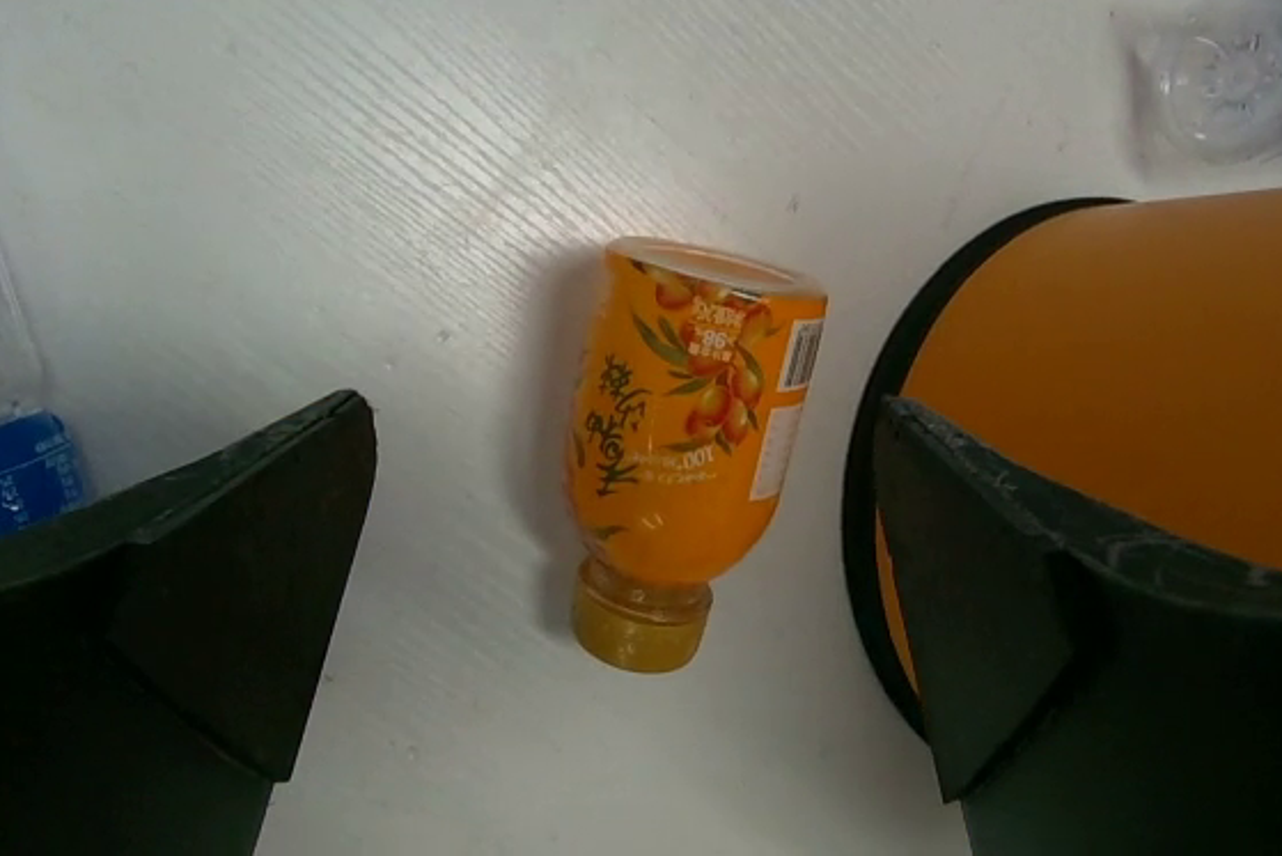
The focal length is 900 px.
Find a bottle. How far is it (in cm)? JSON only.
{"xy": [693, 430], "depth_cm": 22.3}
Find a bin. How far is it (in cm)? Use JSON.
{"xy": [1175, 377], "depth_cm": 21.8}
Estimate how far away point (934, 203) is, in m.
0.33
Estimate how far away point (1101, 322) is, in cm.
24.9
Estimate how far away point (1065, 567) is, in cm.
7.9
